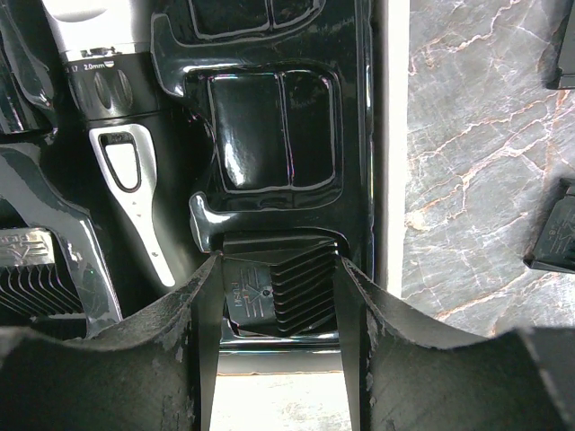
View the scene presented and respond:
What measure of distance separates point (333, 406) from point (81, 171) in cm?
22.3

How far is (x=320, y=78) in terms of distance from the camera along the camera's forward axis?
0.115 meters

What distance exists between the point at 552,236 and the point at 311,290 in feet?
0.439

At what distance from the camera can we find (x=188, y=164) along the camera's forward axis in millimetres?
142

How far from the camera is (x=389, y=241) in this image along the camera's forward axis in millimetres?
126

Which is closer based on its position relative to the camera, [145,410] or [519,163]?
[145,410]

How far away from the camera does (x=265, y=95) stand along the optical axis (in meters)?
0.123

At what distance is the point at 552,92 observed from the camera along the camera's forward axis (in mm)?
159

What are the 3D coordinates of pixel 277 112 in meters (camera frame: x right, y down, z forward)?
(-0.003, -0.037, 0.124)

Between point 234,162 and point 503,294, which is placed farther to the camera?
point 503,294

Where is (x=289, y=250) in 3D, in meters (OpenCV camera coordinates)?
(0.001, 0.013, 0.134)

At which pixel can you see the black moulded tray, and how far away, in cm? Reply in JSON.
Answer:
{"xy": [260, 126], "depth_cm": 12.8}

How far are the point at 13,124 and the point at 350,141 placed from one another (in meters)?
0.126

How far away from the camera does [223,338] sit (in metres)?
0.157

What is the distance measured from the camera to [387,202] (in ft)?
0.394

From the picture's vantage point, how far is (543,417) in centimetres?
3.5

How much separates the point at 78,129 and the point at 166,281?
0.241ft

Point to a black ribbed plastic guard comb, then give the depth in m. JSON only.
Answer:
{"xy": [274, 292], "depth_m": 0.136}

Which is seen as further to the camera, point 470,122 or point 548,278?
point 548,278
